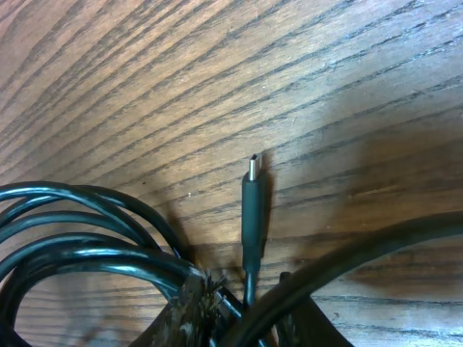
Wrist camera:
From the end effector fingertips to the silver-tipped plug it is 2.7 cm.
